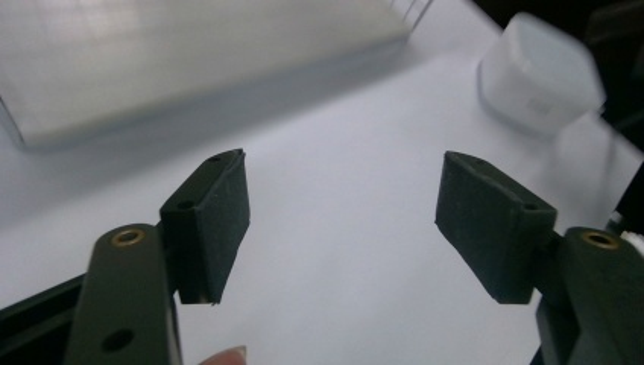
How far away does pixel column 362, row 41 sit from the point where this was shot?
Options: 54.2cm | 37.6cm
37.6cm
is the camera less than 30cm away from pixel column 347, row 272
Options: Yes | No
Yes
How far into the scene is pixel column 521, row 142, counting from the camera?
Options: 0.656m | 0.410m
0.410m
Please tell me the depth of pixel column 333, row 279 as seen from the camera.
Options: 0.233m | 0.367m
0.233m
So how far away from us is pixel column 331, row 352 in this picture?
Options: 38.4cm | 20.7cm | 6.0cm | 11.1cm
20.7cm
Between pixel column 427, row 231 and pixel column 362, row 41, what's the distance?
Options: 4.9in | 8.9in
8.9in
